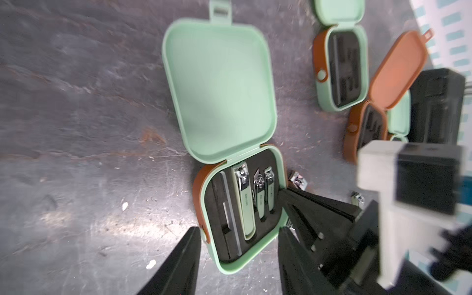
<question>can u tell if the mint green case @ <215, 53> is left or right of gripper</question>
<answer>left</answer>
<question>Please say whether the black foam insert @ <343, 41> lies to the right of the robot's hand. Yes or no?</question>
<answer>yes</answer>
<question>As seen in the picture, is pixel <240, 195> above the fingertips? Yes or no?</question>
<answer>yes</answer>
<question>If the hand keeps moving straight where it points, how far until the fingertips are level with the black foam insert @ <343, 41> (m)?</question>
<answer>about 0.217 meters</answer>
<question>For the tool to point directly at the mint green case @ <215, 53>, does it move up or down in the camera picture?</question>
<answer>up</answer>
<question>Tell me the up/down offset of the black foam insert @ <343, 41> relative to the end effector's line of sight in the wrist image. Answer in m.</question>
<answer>0.104 meters up</answer>
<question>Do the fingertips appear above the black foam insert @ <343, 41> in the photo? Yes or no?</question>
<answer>no</answer>
